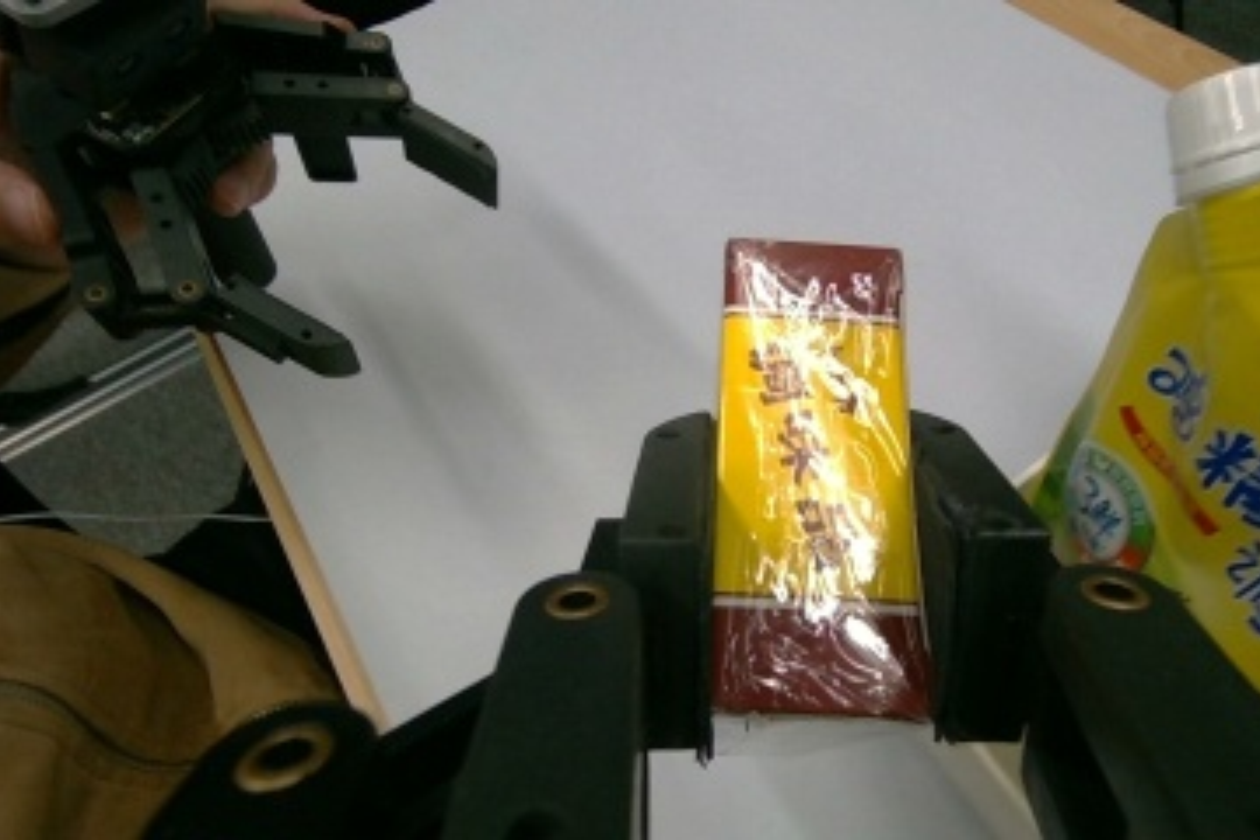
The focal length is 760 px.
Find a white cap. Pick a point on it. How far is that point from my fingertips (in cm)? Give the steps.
Where the fingertips would meet: pixel (794, 464), depth ≈ 11.2 cm
White cap: pixel (1233, 127), depth ≈ 14.0 cm
Forward = object depth - fingertip depth = 14.0 - 11.2 = 2.8 cm
Right of the fingertips ≈ 8.4 cm
Down from the fingertips ≈ -6.1 cm
Distance = sqrt(forward^2 + right^2 + down^2) = sqrt(2.8^2 + 8.4^2 + (-6.1)^2) = 10.8 cm
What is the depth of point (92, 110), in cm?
23.0
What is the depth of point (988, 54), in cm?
46.2
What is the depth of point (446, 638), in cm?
31.2
